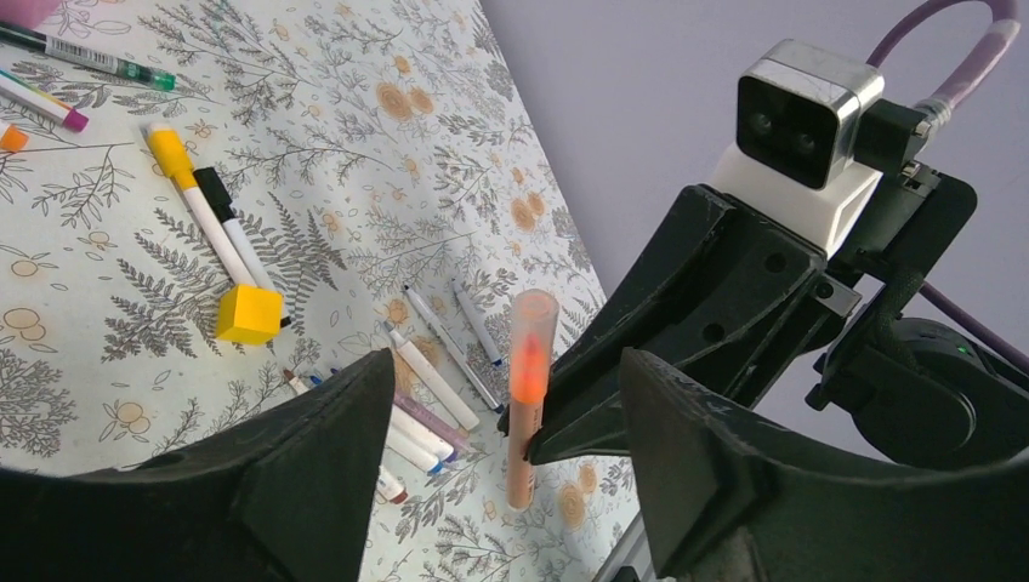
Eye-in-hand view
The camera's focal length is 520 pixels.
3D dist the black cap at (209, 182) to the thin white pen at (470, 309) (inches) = 8.6
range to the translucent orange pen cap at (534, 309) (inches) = 5.9
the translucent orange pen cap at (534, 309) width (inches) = 0.5
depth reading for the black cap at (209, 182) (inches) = 12.0
